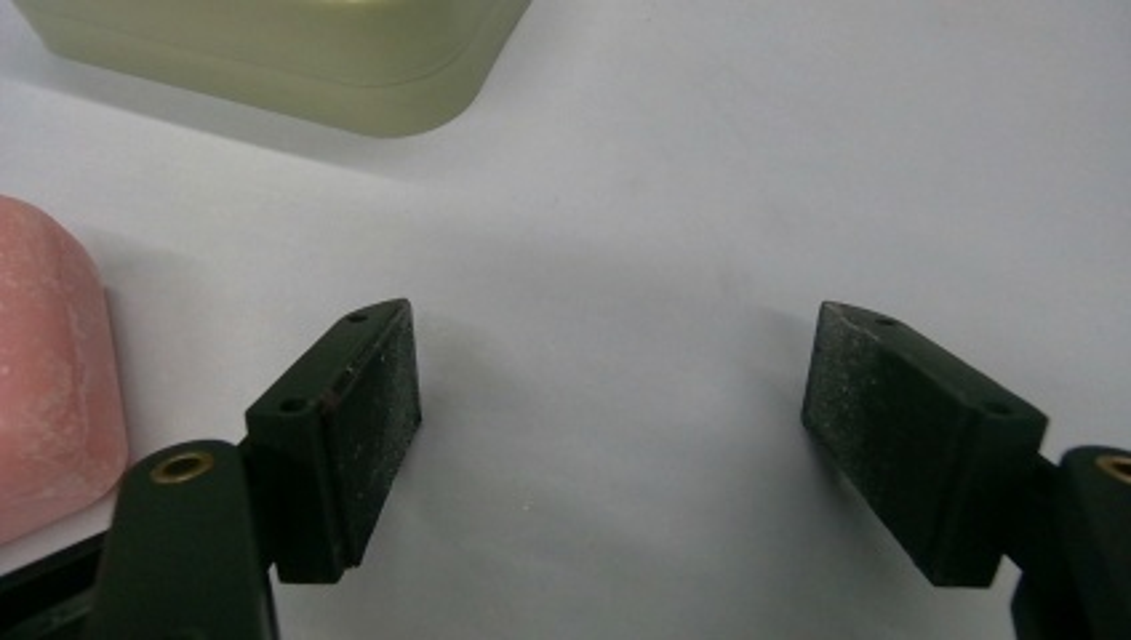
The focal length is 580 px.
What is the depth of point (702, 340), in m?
0.112
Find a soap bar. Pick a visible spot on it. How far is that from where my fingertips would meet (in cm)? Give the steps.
Where the fingertips would meet: pixel (610, 353), depth ≈ 11.2 cm
Soap bar: pixel (46, 366), depth ≈ 8.4 cm
Ahead = object depth − fingertip depth = 8.4 − 11.2 = -2.8 cm
Right of the fingertips ≈ -8.4 cm
Down from the fingertips ≈ 0.0 cm
Straight-line distance = √(ahead² + right² + down²) = √((-2.8)² + (-8.4)² + 0.0²) = 8.9 cm
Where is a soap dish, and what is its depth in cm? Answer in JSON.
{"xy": [286, 62], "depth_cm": 12.4}
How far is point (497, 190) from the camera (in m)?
0.128
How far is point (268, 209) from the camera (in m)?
0.125
